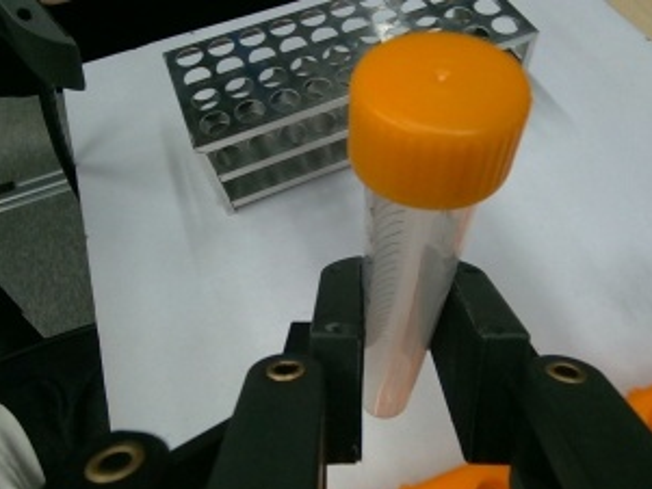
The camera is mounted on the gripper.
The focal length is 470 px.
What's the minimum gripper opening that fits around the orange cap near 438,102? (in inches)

about 0.7 in

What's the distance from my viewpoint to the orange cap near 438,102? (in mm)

about 46 mm

